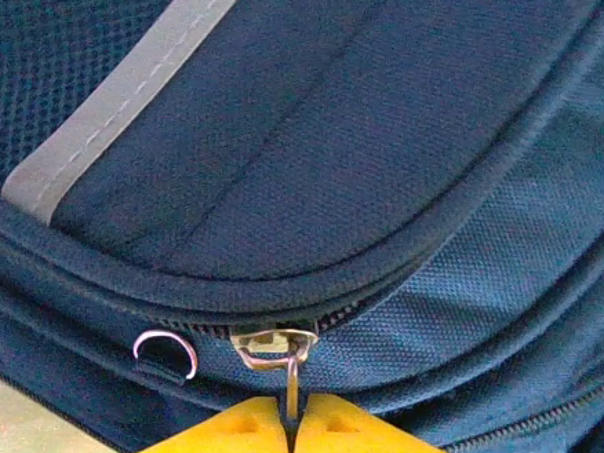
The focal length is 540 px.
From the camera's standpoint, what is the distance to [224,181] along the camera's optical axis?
95 mm

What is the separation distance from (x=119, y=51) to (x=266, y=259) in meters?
0.050

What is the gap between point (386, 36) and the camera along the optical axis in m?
0.104

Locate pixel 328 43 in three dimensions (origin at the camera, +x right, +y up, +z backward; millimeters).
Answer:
(5, 35, -103)

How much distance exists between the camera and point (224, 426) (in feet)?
0.254

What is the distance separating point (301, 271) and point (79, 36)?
63 mm

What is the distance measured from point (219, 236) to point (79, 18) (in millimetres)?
52

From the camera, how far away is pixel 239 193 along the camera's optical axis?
0.311 ft

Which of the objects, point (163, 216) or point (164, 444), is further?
point (163, 216)

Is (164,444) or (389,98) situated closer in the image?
(164,444)

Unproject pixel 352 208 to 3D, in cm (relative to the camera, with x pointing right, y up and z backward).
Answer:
(0.9, 0.3, -9.3)

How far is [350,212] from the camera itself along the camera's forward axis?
0.305 ft

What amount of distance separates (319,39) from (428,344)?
0.062 metres

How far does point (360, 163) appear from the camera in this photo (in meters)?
0.097

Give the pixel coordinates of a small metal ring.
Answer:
(164, 351)

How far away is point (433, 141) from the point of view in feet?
0.321

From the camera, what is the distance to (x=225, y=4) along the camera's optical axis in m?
0.103
